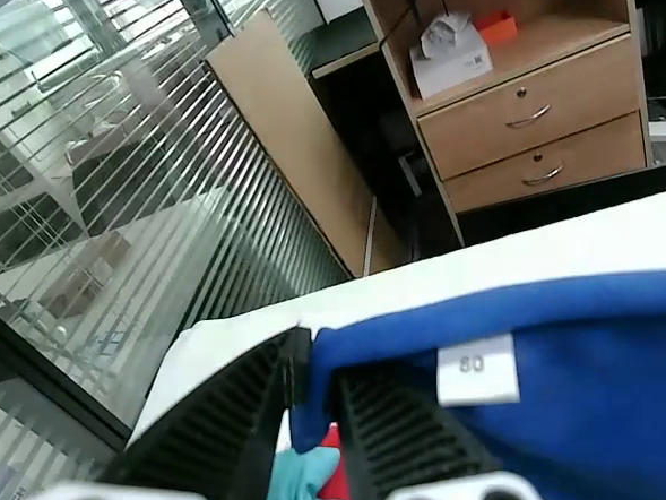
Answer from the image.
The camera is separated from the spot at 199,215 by 95.0 cm.
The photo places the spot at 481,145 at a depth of 140.7 cm.
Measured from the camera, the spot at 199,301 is 88.6 cm away.
